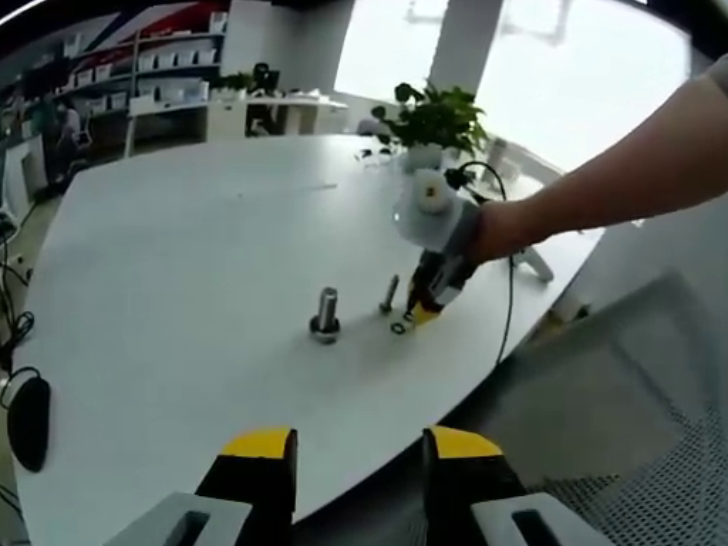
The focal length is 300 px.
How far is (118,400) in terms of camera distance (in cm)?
21.5

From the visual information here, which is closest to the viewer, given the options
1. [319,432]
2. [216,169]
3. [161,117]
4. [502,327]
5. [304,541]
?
[304,541]

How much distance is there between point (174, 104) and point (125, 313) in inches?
118.64

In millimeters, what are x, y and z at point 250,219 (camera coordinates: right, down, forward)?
(-217, -106, 550)

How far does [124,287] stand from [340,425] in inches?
14.21

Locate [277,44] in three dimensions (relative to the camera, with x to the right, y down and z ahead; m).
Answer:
(-1.495, -4.197, 4.162)

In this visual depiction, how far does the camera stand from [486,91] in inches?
90.72

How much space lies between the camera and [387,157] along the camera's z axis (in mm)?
1165

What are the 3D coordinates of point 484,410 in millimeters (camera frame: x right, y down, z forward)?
(144, 159, 309)

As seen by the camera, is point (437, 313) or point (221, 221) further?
point (221, 221)

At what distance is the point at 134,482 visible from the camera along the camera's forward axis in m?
0.158

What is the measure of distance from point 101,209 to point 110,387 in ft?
1.696

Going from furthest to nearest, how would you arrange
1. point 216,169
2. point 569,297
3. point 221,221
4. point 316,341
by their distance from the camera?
1. point 569,297
2. point 216,169
3. point 221,221
4. point 316,341

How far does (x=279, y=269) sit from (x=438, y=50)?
10.217 feet

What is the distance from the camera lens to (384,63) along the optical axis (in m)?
3.308

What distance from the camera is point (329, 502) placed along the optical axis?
201 millimetres

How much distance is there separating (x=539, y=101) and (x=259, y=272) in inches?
110.04

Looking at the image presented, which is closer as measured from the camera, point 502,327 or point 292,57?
point 502,327

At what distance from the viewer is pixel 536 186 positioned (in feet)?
5.303

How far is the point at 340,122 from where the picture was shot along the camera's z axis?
316.6 cm

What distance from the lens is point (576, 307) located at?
2.005 metres

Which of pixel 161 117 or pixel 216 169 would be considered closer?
pixel 216 169

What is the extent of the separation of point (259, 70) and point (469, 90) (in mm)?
2674
